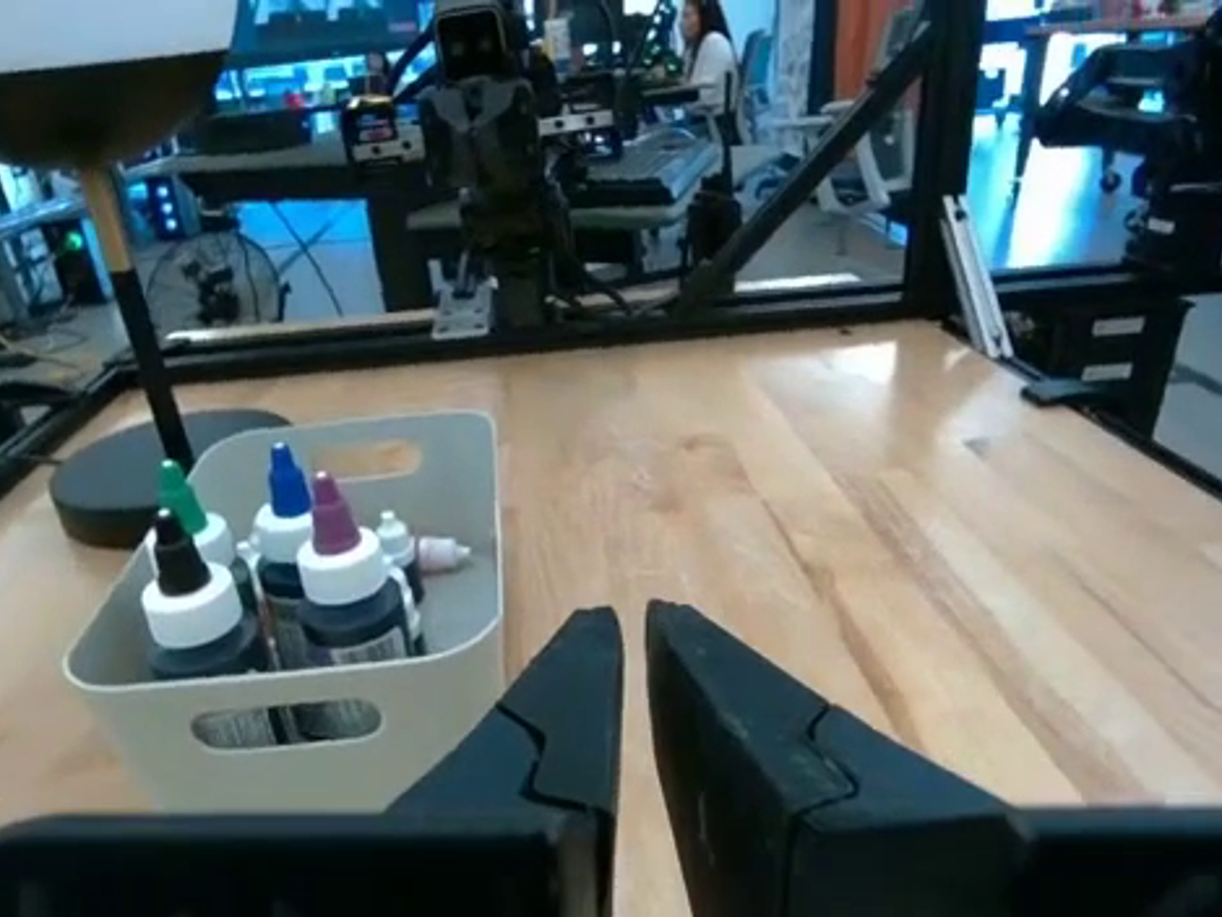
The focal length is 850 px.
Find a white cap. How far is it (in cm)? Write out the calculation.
Location: (188, 621)
Opposite edges: (150, 623), (236, 593)
Span in the image = sqrt((236 - 150)^2 + (623 - 593)^2) = 91 px
Actual span ≈ 2.6 cm
Distance from the camera = focal length * actual span / span in the image = 850 * 2.6 / 91 = 24.3 cm
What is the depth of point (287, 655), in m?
0.286
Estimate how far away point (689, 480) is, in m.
0.513
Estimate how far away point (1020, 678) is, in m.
0.338
